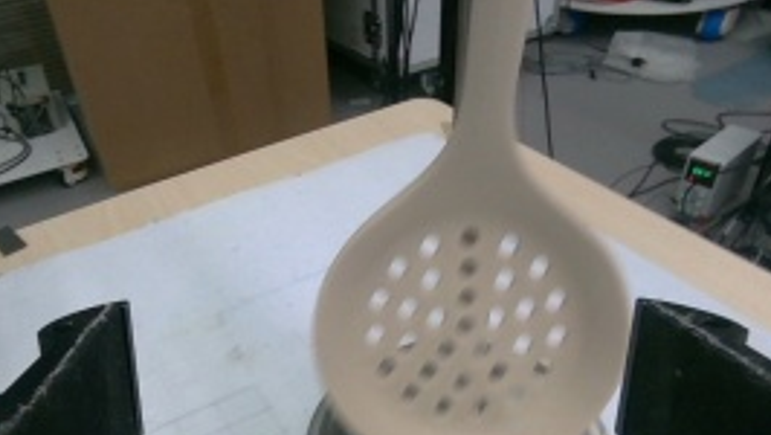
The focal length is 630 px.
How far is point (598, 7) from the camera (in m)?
2.322
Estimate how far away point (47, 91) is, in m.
2.062
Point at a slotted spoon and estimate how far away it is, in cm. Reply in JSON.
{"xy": [473, 314], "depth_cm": 22.0}
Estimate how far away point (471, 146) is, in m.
0.197
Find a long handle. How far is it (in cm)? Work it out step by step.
Position in the image: (491, 108)
Endpoints: (466, 49), (521, 56)
Apparent size = √((521 - 466)² + (56 - 49)²) = 55 px
Actual size ≈ 1.6 cm
Distance = focal length · actual size / apparent size = 630 · 1.6 / 55 = 18.3 cm
